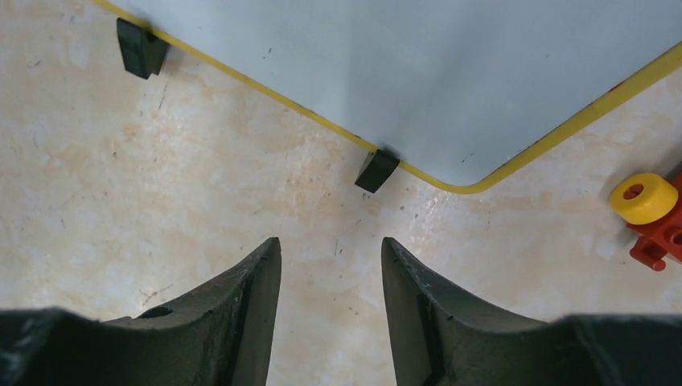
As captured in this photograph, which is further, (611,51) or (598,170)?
(598,170)

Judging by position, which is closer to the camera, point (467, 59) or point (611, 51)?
point (611, 51)

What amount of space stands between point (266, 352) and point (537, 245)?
181 mm

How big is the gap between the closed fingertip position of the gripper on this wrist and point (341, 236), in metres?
0.08

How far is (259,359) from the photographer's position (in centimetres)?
10.2

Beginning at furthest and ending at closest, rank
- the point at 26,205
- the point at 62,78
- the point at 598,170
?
1. the point at 26,205
2. the point at 62,78
3. the point at 598,170

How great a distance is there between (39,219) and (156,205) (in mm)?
95

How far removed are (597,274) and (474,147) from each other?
0.451 ft

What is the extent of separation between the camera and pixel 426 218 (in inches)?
8.62

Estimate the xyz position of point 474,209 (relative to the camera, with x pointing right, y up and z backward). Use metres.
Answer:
(0.082, -0.009, -0.214)

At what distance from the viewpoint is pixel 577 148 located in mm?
199

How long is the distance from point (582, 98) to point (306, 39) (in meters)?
0.10

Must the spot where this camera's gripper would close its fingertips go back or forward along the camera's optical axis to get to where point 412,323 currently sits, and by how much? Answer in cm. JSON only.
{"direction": "back", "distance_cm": 6.2}

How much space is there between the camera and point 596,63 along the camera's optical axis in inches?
4.07

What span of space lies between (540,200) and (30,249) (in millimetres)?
359

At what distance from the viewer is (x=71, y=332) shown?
0.04 m

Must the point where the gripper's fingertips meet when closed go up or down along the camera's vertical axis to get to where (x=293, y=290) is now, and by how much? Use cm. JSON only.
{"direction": "down", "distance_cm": 4.6}

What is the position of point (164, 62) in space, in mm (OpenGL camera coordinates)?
(-108, 82, -212)

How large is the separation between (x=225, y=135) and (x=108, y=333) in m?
0.19

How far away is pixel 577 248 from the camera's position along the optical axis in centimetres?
21.3

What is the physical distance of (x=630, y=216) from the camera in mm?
186

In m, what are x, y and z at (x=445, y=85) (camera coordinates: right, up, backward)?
(0.040, 0.042, -0.133)

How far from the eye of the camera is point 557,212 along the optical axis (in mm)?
209

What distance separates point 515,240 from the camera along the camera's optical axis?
21.6 cm

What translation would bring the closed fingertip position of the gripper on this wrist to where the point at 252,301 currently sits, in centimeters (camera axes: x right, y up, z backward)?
(-1.9, -0.7, 5.8)

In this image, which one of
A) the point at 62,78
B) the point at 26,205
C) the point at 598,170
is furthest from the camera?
the point at 26,205

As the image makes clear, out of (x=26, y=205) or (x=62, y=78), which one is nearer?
(x=62, y=78)
